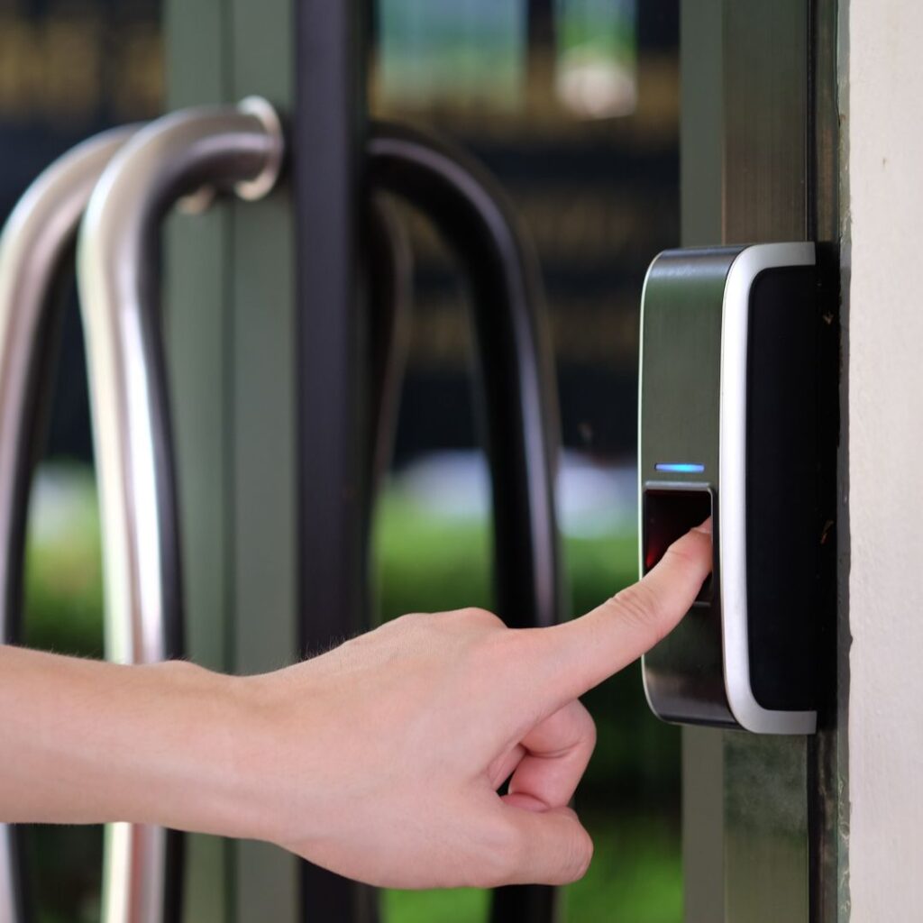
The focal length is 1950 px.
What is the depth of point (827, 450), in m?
0.634
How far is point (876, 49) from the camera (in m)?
0.624
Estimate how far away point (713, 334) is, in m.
0.625
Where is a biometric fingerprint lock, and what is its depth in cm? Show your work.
Position in the image: (735, 479)
Edge pixels: (727, 246), (742, 726)
Apparent size = sqrt((742 - 727)^2 + (726 - 246)^2) = 480 px
Actual size: about 15.5 cm
Distance = focal length * actual size / apparent size = 1950 * 15.5 / 480 = 63.0 cm
